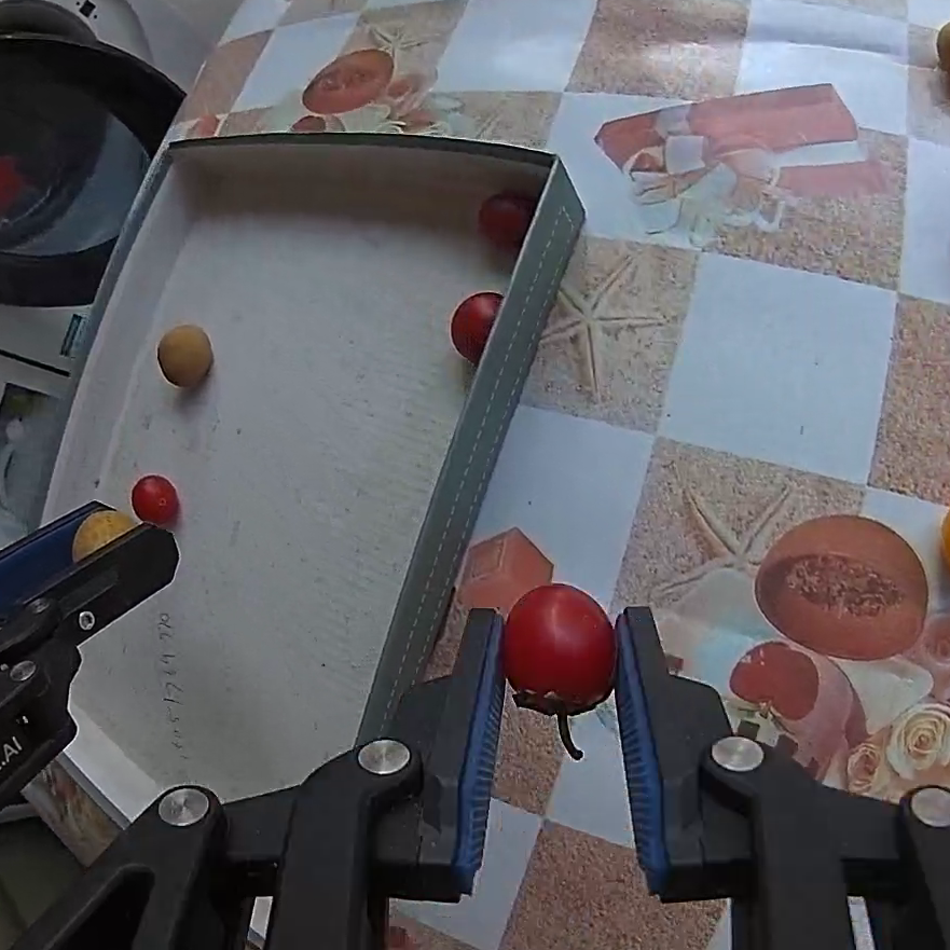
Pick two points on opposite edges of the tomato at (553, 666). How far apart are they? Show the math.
Actual size ≈ 2.3 cm
Edges: (533, 710), (587, 594)
Size in the image = √((587 − 533)² + (710 − 594)²) = 128 px
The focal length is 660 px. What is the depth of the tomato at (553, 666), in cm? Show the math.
Distance = focal length × actual size / size in the image = 660 × 2.3 / 128 = 11.9 cm
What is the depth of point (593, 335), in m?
0.214
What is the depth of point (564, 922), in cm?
18.4
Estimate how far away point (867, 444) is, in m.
0.183
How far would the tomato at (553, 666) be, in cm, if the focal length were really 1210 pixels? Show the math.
Distance = focal length × actual size / size in the image = 1210 × 2.3 / 128 = 21.7 cm
